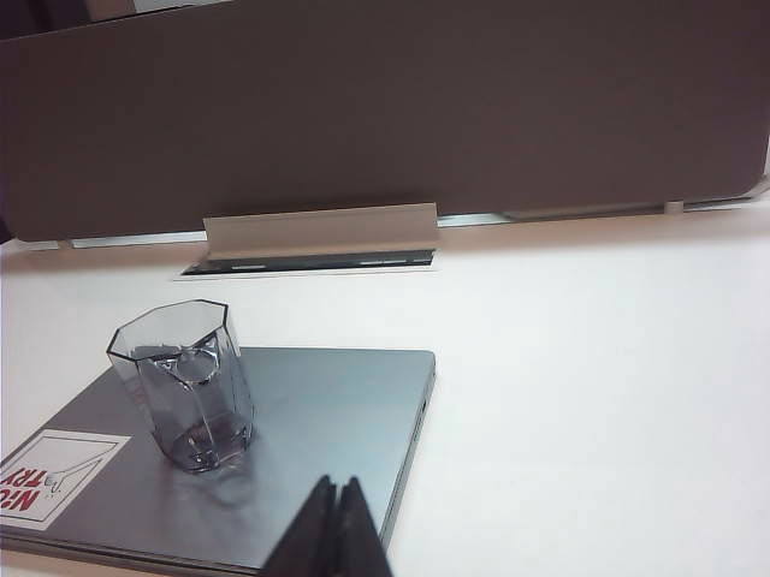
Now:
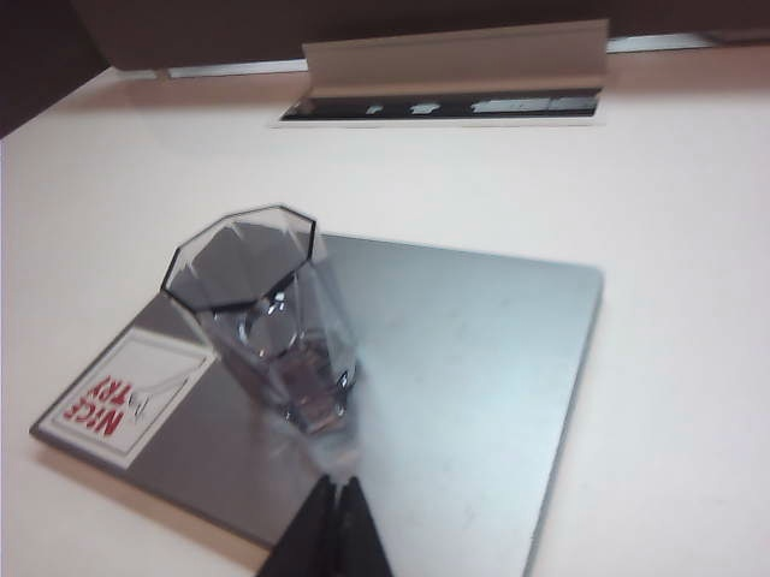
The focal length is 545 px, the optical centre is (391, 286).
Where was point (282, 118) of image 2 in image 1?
[182, 274]
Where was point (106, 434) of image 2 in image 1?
[22, 509]
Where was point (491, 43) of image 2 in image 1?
[354, 218]
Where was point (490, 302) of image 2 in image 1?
[356, 378]
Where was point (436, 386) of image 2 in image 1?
[316, 435]
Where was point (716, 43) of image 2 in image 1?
[512, 220]
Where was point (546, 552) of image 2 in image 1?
[400, 532]
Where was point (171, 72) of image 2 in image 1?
[74, 243]
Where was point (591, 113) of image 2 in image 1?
[428, 263]
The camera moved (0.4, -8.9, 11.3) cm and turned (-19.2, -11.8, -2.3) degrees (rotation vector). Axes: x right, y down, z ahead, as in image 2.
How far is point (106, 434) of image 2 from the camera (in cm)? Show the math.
In image 1: (22, 509)
Lens distortion: small
Corrected for the turn = (22, 509) rotated by (19.2, 11.8, 2.3) degrees = (182, 293)
Shift in y = 293 - 434 = -141 px
Pixels from centre = 293 - 286 = 7 px
Depth = (focal length * move down - pixels from centre * move ahead) / shift = (545 * (-8.9) - 7 * 11.3) / (-141) = (-4850.5 - 79.1) / (-141) = -4929.6 / (-141) = 35.0 cm
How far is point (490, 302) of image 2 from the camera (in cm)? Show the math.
In image 1: (356, 378)
Lens distortion: small
Corrected for the turn = (356, 378) rotated by (19.2, 11.8, 2.3) degrees = (470, 194)
Shift in y = 194 - 302 = -108 px
Pixels from centre = 194 - 286 = -92 px
Depth = (focal length * move down - pixels from centre * move ahead) / shift = (545 * (-8.9) - (-92) * 11.3) / (-108) = (-4850.5 - (-1039.6)) / (-108) = -3810.9 / (-108) = 35.3 cm
